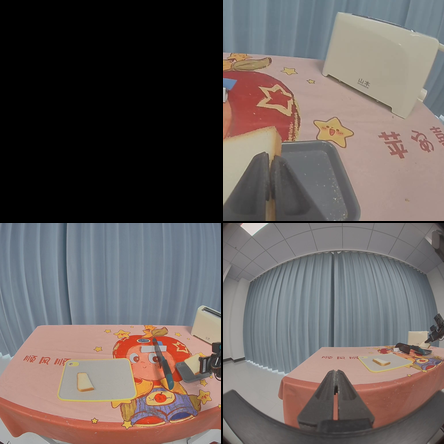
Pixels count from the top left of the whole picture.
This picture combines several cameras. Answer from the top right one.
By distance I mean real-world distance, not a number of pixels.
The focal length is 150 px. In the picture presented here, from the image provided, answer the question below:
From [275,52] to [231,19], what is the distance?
13.78 inches

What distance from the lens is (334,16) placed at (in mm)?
805

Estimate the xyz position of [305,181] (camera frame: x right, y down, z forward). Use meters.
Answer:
(-0.025, 0.079, 0.162)

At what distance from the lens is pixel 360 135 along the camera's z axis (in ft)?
0.83

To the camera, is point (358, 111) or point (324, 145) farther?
point (358, 111)

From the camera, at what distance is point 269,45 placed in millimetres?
791

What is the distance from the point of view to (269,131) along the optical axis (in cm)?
9.6

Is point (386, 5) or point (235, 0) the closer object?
point (235, 0)

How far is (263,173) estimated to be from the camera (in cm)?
7.0

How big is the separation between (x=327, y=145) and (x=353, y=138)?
56 mm

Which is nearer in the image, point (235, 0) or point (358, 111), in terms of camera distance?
point (358, 111)

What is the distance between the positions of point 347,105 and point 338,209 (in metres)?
0.19

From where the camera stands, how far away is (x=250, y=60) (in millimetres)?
346

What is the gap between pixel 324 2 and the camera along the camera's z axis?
753 mm

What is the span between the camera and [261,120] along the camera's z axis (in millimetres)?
208

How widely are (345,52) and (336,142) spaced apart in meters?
0.20

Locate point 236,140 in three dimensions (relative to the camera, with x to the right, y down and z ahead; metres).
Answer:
(-0.067, 0.025, 0.093)
